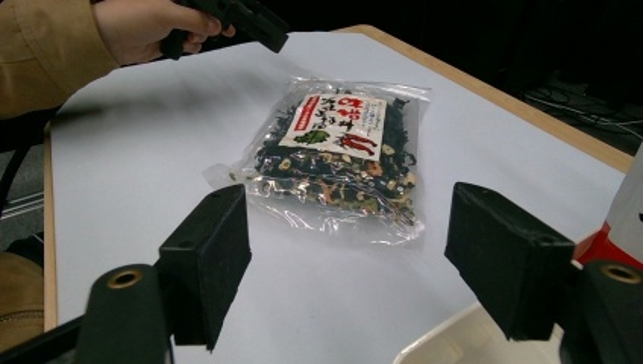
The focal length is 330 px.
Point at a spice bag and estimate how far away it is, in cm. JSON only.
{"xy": [326, 170], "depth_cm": 30.1}
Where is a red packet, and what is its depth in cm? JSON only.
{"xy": [614, 244], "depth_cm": 19.9}
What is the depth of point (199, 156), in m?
0.355
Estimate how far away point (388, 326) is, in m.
0.226
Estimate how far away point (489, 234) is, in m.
0.081
